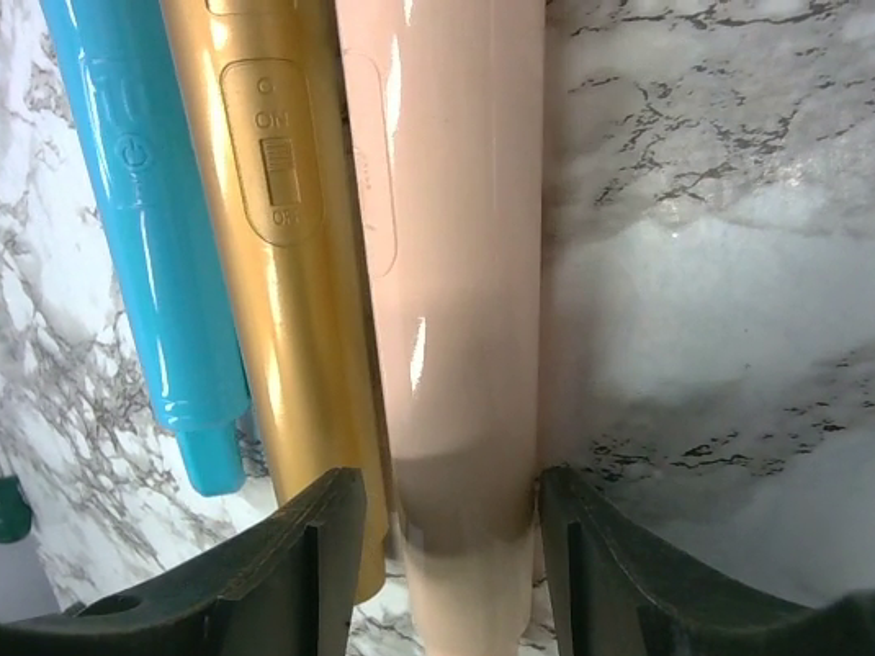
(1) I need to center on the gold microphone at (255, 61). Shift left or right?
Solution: Looks like left.
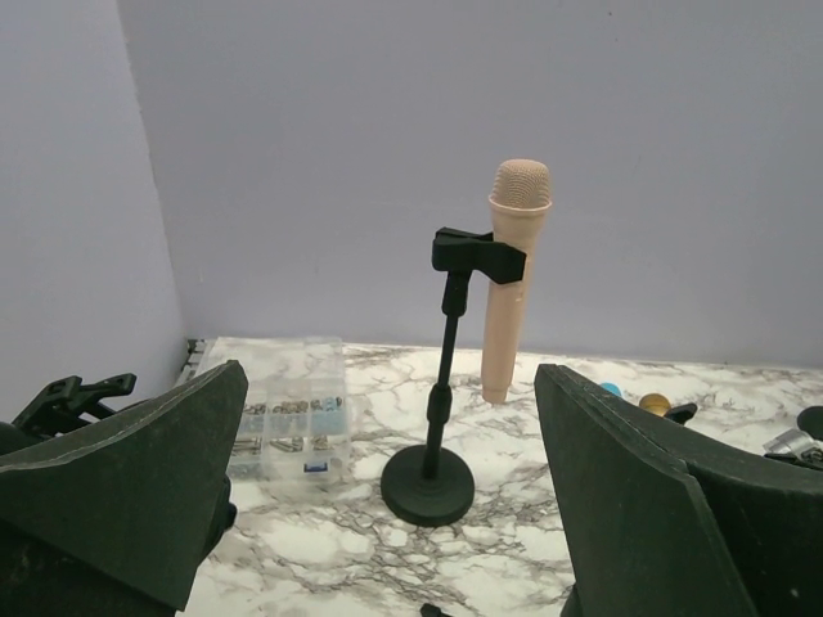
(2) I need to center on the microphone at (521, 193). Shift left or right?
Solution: Looks like right.
